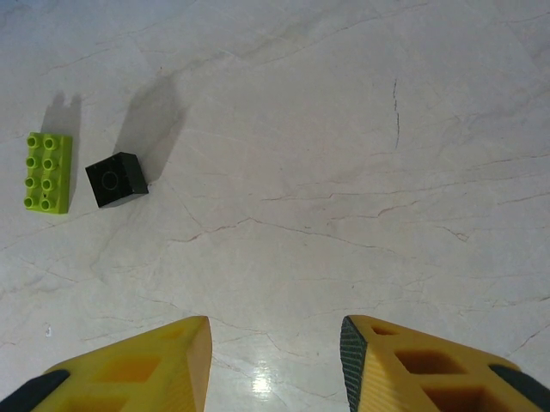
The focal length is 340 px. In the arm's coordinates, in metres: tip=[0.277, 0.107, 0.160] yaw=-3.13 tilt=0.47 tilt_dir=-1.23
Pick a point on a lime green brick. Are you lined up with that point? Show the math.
Lime green brick: pixel (50, 150)
Where the gripper would land: (310, 253)
Offset right in the picture ≈ -0.202 m
Offset up in the picture ≈ 0.080 m
Picture right, in the arm's axes = (cos(yaw), sin(yaw)) = (cos(-3.13), sin(-3.13)) = (-1.000, -0.012)
Picture up, in the arm's axes = (-sin(yaw), cos(yaw)) = (0.012, -1.000)
Move = offset right · picture right + offset up · picture up = -0.202 · (-1.000, -0.012) + 0.080 · (0.012, -1.000) = (0.203, -0.078) m
Target = tip + move = (0.277, 0.107) + (0.203, -0.078) = (0.480, 0.029) m
Distance to move = √(0.203² + (-0.078)²) = 0.217 m
Lined up (within 0.02 m)? 0.217 ≥ 0.02, so no
